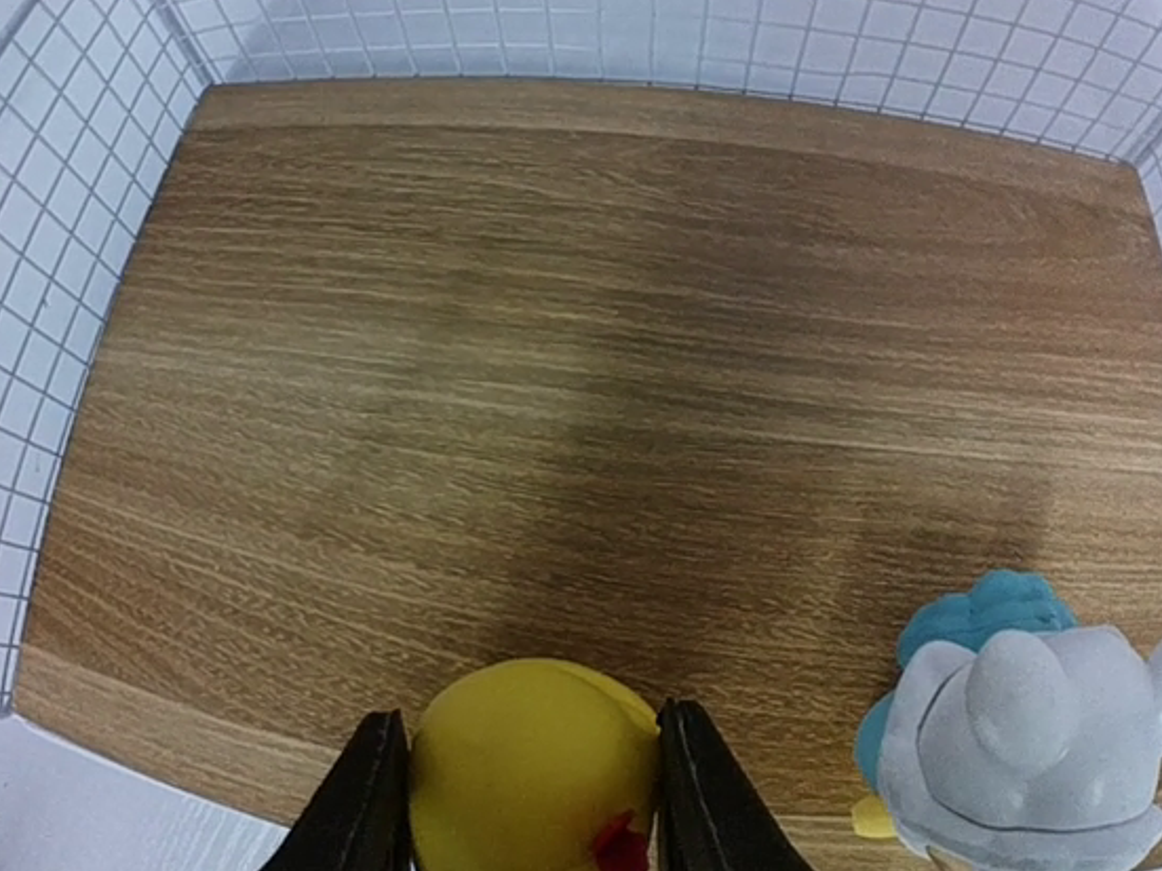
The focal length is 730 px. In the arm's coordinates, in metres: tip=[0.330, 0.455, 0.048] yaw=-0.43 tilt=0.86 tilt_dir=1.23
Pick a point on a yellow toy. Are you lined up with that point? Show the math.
Yellow toy: at (534, 758)
Where the gripper would land if it went straight down: (531, 744)
Offset right in the picture ≈ 0.002 m
Offset up in the picture ≈ 0.000 m
Picture right, in the arm's axes = (cos(yaw), sin(yaw)) = (cos(-0.43), sin(-0.43)) = (0.909, -0.417)
Picture up, in the arm's axes = (-sin(yaw), cos(yaw)) = (0.417, 0.909)
Move = offset right × picture right + offset up × picture up = 0.002 × (0.909, -0.417) + 0.000 × (0.417, 0.909) = (0.002, -0.001) m
Goal = tip + move = (0.330, 0.455) + (0.002, -0.001) = (0.332, 0.454) m
Distance to move = √(0.002² + (-0.001)²) = 0.002 m
Lined up (within 0.02 m)? 0.002 < 0.02, so yes
